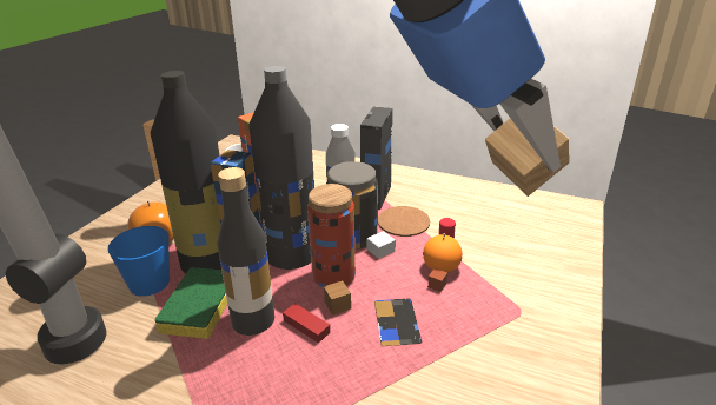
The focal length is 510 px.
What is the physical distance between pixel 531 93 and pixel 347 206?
424 millimetres

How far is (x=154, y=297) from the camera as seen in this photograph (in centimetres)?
75.8

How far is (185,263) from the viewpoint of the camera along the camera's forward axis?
0.79 meters

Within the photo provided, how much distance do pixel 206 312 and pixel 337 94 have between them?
65.6 centimetres

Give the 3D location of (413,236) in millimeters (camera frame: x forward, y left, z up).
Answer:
(883, -97, -57)

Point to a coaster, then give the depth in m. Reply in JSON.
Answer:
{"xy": [403, 221], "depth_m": 0.913}

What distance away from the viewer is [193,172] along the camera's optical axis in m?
0.70

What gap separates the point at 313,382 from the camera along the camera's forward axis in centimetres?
62.6

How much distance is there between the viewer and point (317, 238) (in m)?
0.72

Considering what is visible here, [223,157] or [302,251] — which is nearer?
[223,157]

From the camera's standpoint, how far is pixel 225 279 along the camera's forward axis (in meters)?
0.65

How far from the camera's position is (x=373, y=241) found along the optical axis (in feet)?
2.71

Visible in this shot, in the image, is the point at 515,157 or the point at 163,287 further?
the point at 163,287

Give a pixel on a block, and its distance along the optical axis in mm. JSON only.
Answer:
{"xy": [337, 297], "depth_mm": 710}

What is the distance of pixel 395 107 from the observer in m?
1.14

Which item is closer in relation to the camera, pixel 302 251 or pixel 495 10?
pixel 495 10

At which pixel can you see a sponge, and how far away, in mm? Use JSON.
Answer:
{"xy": [193, 305], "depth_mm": 704}

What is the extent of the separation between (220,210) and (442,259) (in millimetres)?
334

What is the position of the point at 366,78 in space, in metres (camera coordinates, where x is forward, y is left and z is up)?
(1.135, -0.020, 0.281)

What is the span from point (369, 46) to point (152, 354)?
74.7cm
